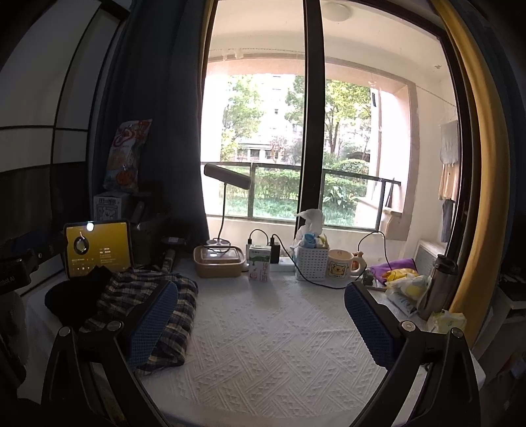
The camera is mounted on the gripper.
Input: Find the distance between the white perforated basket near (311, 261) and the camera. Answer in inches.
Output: 23.9
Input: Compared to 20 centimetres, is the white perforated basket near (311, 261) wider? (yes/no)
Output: No.
